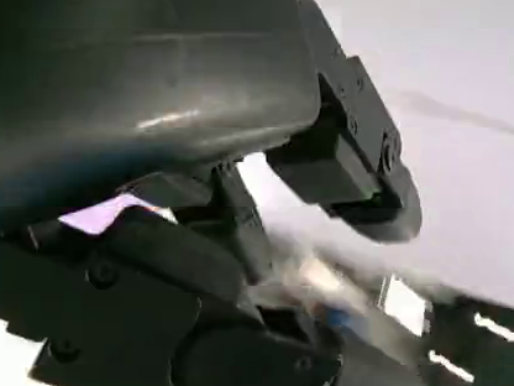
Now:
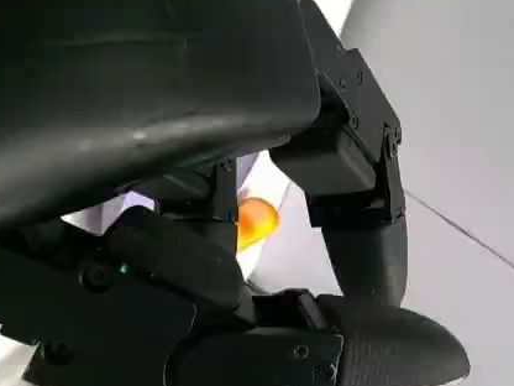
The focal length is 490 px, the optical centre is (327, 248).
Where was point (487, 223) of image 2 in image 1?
[453, 93]
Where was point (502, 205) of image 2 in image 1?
[461, 69]
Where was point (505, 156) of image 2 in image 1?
[446, 16]
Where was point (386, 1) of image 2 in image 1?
out of view
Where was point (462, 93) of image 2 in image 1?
out of view
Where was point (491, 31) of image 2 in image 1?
out of view
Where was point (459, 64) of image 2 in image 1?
out of view
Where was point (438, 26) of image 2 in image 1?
out of view
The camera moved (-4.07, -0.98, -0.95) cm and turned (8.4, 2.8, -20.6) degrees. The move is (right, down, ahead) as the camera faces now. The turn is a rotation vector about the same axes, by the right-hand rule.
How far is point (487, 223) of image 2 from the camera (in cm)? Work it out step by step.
In image 1: (453, 93)
Lens distortion: small
Corrected for the turn = (453, 93) rotated by (-8.4, -2.8, 20.6) degrees = (457, 216)
Disparity in x = 457 − 487 = -30 px
Pixels from centre = 457 − 327 = 130 px
Depth = (focal length × move right − pixels from centre × move ahead) / disparity = (490 × (-4.07) − 130 × (-0.95)) / (-30) = (-1994.3 − (-123.5)) / (-30) = -1870.8 / (-30) = 62.4 cm
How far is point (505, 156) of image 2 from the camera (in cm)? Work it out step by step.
In image 1: (446, 16)
Lens distortion: small
Corrected for the turn = (446, 16) rotated by (-8.4, -2.8, 20.6) degrees = (473, 148)
Disparity in x = 473 − 505 = -32 px
Pixels from centre = 473 − 327 = 146 px
Depth = (focal length × move right − pixels from centre × move ahead) / disparity = (490 × (-4.07) − 146 × (-0.95)) / (-32) = (-1994.3 − (-138.7)) / (-32) = -1855.6 / (-32) = 58.0 cm
